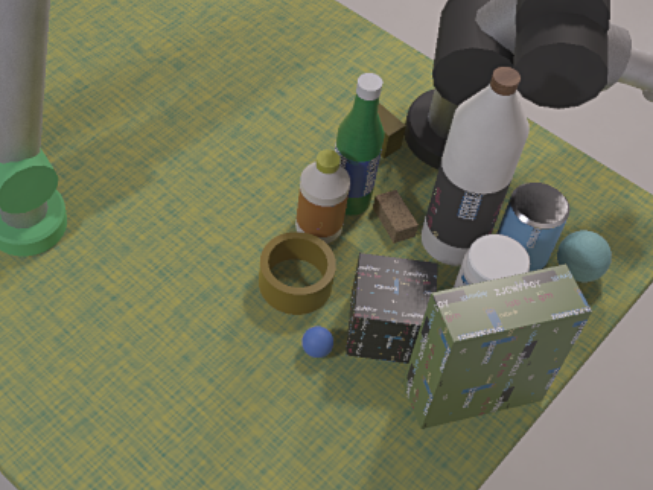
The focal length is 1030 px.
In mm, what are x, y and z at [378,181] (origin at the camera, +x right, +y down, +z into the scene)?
(73, -89, 1468)

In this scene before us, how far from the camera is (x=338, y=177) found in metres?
1.314

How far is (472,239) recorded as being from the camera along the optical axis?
4.428ft

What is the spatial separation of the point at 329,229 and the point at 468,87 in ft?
0.846

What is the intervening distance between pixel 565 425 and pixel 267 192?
0.928 m

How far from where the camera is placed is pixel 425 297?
4.105ft

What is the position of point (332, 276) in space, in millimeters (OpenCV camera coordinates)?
(7, 39, 1310)

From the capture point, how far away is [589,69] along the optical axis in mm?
1238

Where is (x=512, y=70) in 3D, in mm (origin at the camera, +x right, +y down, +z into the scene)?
(207, -196, 1175)

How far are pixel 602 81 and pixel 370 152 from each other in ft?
0.945

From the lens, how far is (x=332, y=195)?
1316 mm

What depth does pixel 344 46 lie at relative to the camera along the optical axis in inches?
63.86

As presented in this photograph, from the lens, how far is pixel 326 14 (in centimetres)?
166.2

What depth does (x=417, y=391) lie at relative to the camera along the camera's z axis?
123.4 cm

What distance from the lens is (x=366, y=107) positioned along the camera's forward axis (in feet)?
4.180
